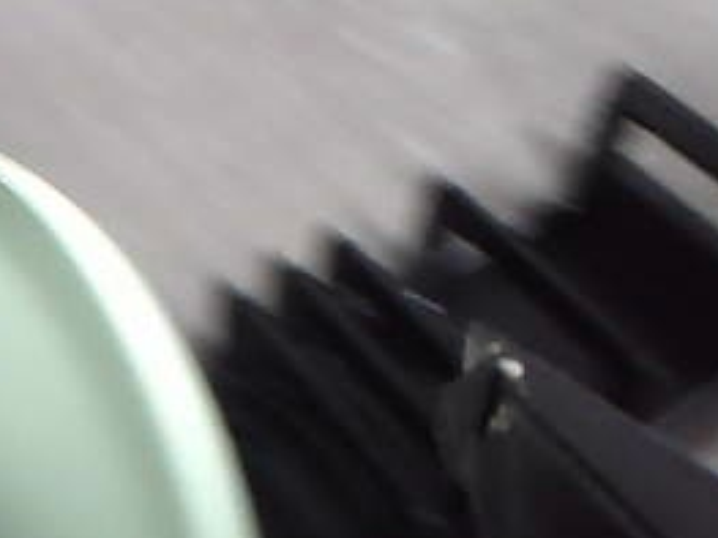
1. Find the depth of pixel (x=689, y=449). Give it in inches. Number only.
19.6
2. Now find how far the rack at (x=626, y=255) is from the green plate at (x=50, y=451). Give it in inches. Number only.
11.5
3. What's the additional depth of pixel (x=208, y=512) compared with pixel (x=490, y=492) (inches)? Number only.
5.6
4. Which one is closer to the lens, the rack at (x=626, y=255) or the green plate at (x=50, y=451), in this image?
green plate
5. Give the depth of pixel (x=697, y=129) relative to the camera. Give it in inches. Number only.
20.4
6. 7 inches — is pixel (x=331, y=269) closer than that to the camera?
no
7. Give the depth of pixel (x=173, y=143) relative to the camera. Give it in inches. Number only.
23.2
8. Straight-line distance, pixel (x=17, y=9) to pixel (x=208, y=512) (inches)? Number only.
17.3
